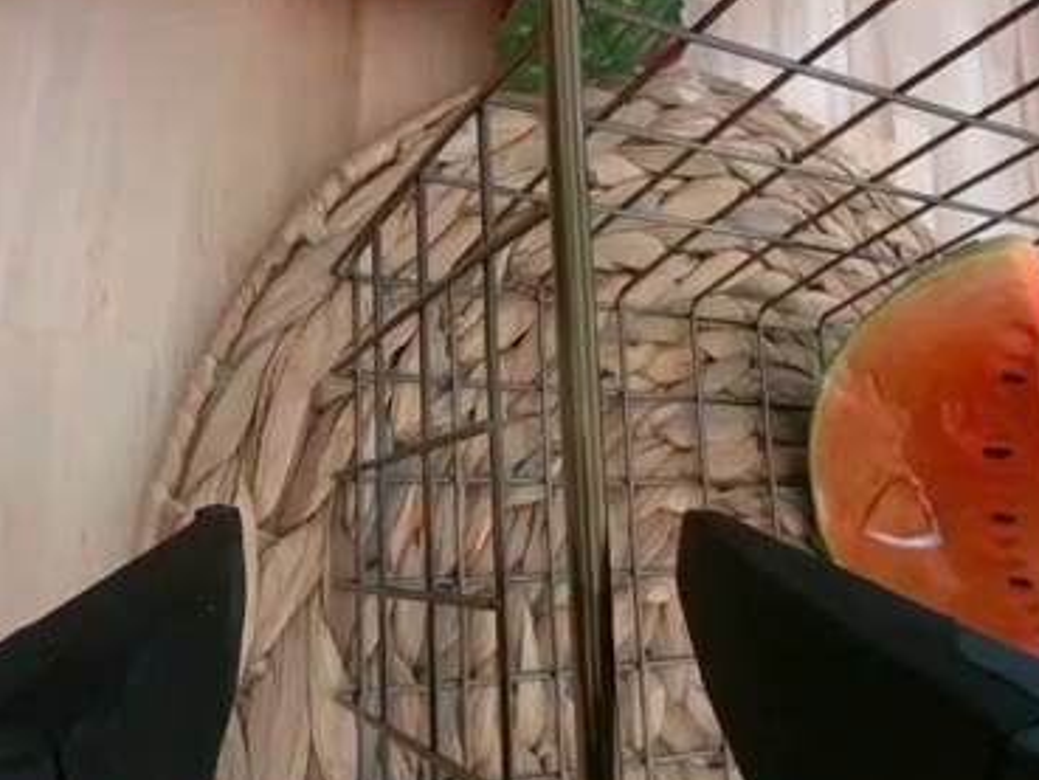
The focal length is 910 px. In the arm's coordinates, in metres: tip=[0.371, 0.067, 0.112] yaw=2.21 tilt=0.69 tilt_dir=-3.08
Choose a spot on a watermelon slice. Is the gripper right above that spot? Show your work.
Watermelon slice: at (961, 449)
Going straight down, the gripper lands at: (478, 540)
Offset right in the image ≈ 0.187 m
Offset up in the image ≈ 0.029 m
Image right, in the arm's axes = (cos(yaw), sin(yaw)) = (cos(2.21), sin(2.21)) = (-0.597, 0.803)
Image up, in the arm's axes = (-sin(yaw), cos(yaw)) = (-0.803, -0.597)
Move = offset right × image right + offset up × image up = 0.187 × (-0.597, 0.803) + 0.029 × (-0.803, -0.597) = (-0.135, 0.133) m
Goal = tip + move = (0.371, 0.067) + (-0.135, 0.133) = (0.236, 0.200) m
Length of the move = √((-0.135)² + 0.133²) = 0.190 m
Lined up (within 0.02 m)? 0.190 ≥ 0.02, so no
